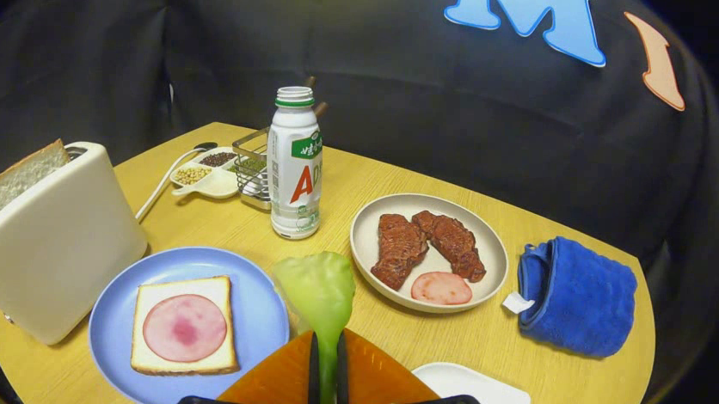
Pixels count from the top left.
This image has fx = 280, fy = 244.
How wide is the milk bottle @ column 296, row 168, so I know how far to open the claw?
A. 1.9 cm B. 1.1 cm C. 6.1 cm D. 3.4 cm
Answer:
C.
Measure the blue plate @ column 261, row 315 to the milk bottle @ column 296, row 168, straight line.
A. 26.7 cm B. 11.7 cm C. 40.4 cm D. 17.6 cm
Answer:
D.
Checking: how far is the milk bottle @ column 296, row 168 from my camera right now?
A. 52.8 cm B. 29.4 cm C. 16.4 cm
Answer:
B.
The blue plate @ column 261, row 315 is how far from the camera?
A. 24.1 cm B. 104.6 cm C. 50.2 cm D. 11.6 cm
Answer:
A.
